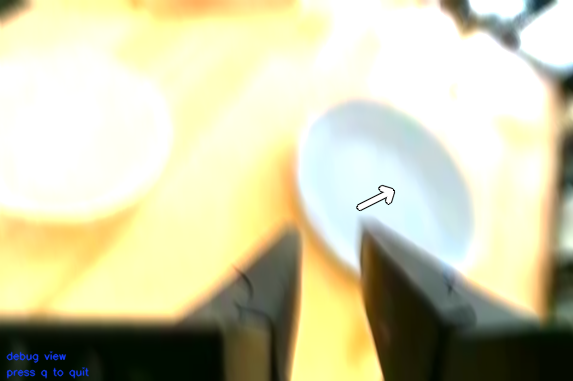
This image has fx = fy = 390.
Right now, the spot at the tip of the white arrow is forty centimetres from the gripper tips.
